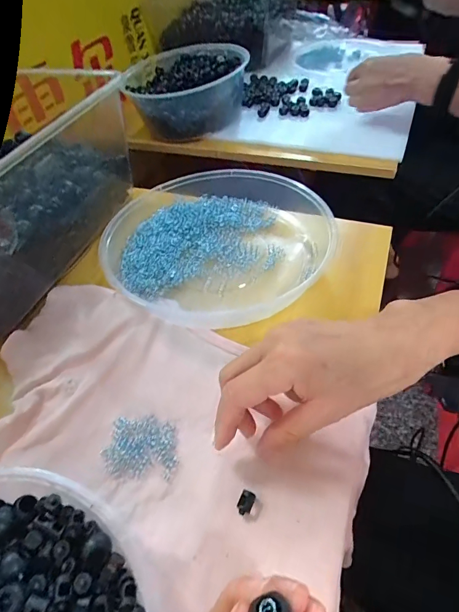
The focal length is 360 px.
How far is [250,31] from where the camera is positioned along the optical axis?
762mm

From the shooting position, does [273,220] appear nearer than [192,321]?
No

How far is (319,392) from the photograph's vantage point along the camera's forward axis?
0.219 meters

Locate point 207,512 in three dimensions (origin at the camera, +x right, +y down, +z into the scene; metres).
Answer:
(-0.015, 0.138, 0.242)

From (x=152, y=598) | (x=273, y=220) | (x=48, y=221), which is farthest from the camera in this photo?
(x=273, y=220)

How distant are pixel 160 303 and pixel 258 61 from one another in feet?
2.410

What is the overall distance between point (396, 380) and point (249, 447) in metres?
0.113

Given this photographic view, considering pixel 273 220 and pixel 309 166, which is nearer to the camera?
pixel 273 220

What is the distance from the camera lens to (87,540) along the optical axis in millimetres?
221

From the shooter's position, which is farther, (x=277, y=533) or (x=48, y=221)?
(x=48, y=221)

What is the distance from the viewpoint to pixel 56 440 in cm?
28.2

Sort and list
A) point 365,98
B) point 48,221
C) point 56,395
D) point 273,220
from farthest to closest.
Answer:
point 365,98, point 273,220, point 48,221, point 56,395

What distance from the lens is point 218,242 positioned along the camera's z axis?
400 millimetres

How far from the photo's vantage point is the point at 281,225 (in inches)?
16.51

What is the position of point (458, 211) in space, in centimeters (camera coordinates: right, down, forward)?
(39.4, -16.3, 62.5)

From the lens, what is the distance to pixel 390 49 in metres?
0.888

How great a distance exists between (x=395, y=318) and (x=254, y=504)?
155 millimetres

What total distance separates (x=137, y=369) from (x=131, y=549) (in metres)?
0.133

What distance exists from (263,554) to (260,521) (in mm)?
18

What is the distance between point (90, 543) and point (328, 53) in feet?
3.255

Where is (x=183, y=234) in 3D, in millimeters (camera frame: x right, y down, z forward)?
(-51, -79, 401)

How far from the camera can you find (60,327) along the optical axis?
350mm

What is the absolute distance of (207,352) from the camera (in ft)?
1.048
